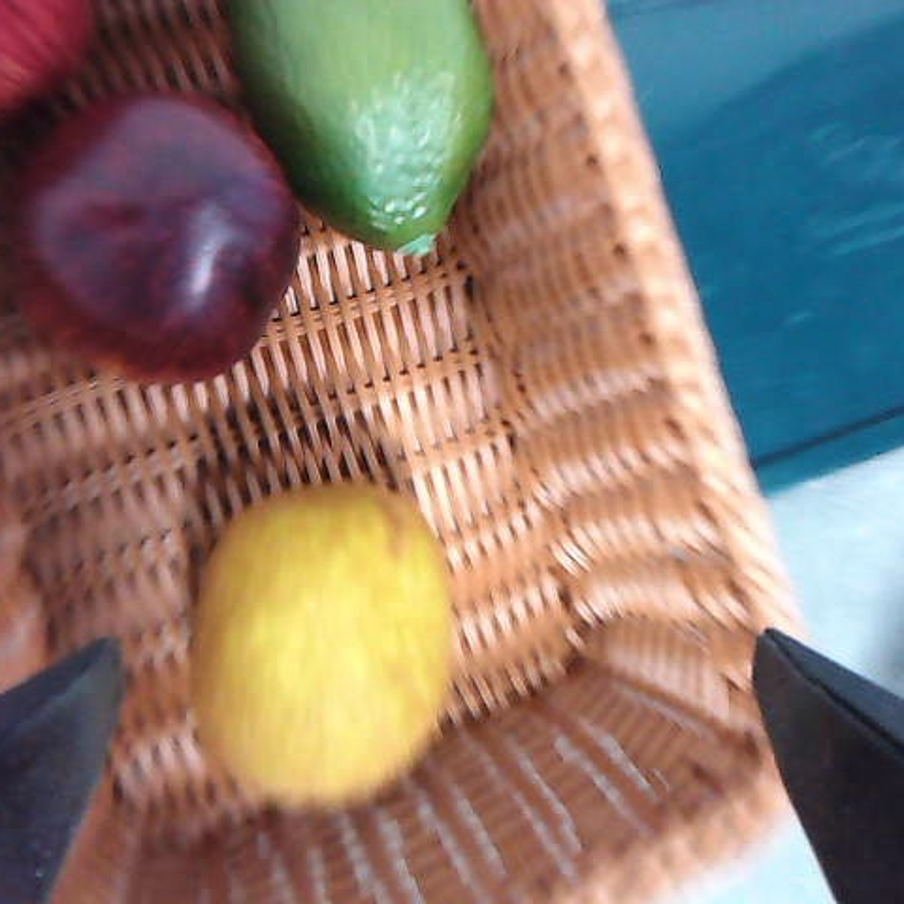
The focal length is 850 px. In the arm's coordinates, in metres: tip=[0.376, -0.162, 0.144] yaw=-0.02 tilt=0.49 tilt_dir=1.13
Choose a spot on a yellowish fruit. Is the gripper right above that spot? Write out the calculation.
Yellowish fruit: pixel (321, 641)
Where the gripper would land: (387, 618)
Offset right in the picture ≈ -0.014 m
Offset up in the picture ≈ -0.004 m
Picture right, in the arm's axes = (cos(yaw), sin(yaw)) = (cos(-0.02), sin(-0.02)) = (1.000, -0.020)
Picture up, in the arm's axes = (-sin(yaw), cos(yaw)) = (0.020, 1.000)
Move = offset right × picture right + offset up × picture up = -0.014 × (1.000, -0.020) + (-0.004) × (0.020, 1.000) = (-0.014, -0.004) m
Target = tip + move = (0.376, -0.162) + (-0.014, -0.004) = (0.362, -0.166) m
Length of the move = √((-0.014)² + (-0.004)²) = 0.015 m
Lined up (within 0.02 m)? 0.015 < 0.02, so yes
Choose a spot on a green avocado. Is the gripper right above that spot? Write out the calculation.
Green avocado: pixel (368, 104)
Where the gripper would land: (387, 618)
Offset right in the picture ≈ -0.005 m
Offset up in the picture ≈ 0.109 m
Picture right, in the arm's axes = (cos(yaw), sin(yaw)) = (cos(-0.02), sin(-0.02)) = (1.000, -0.020)
Picture up, in the arm's axes = (-sin(yaw), cos(yaw)) = (0.020, 1.000)
Move = offset right × picture right + offset up × picture up = -0.005 × (1.000, -0.020) + 0.109 × (0.020, 1.000) = (-0.003, 0.109) m
Target = tip + move = (0.376, -0.162) + (-0.003, 0.109) = (0.373, -0.053) m
Length of the move = √((-0.003)² + 0.109²) = 0.109 m
Lined up (within 0.02 m)? 0.109 ≥ 0.02, so no
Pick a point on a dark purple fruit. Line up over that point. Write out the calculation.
Dark purple fruit: pixel (161, 230)
Where the gripper would land: (387, 618)
Offset right in the picture ≈ -0.046 m
Offset up in the picture ≈ 0.076 m
Picture right, in the arm's axes = (cos(yaw), sin(yaw)) = (cos(-0.02), sin(-0.02)) = (1.000, -0.020)
Picture up, in the arm's axes = (-sin(yaw), cos(yaw)) = (0.020, 1.000)
Move = offset right × picture right + offset up × picture up = -0.046 × (1.000, -0.020) + 0.076 × (0.020, 1.000) = (-0.044, 0.077) m
Target = tip + move = (0.376, -0.162) + (-0.044, 0.077) = (0.332, -0.085) m
Length of the move = √((-0.044)² + 0.077²) = 0.089 m
Already lined up (within 0.02 m)? 0.089 ≥ 0.02, so no
